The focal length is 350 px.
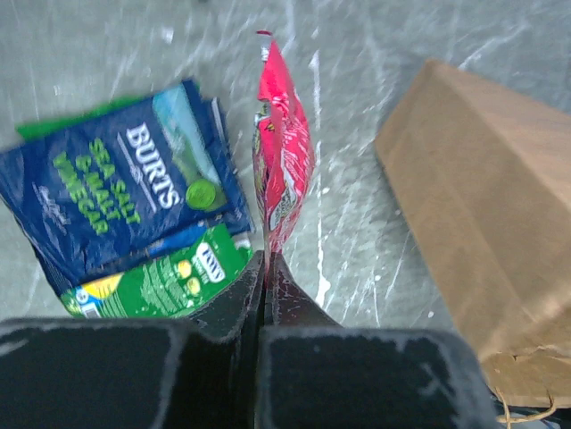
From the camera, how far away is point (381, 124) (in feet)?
1.550

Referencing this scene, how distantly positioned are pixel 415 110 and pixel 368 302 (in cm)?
25.4

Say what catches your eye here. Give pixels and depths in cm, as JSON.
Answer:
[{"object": "bag", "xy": [491, 206], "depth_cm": 28.2}, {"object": "red-pink packet", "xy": [284, 152], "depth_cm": 13.5}]

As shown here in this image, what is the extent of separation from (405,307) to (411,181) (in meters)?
0.203

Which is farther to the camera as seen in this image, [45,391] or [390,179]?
[390,179]

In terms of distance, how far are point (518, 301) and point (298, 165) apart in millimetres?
209

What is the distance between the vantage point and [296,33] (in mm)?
433

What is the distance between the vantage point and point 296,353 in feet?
0.109

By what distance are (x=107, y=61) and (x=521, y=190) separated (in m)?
0.414

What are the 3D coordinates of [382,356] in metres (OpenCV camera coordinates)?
(0.009, 0.013, 0.033)

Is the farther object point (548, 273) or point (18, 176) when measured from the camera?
point (18, 176)

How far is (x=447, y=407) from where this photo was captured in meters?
0.030

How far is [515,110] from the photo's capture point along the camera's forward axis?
13.14 inches

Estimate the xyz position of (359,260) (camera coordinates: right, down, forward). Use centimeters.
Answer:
(10.1, 5.9, 47.1)

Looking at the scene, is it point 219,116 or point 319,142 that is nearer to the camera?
point 219,116

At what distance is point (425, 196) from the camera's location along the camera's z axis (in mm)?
359

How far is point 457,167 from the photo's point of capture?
321 millimetres

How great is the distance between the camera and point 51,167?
30.7cm
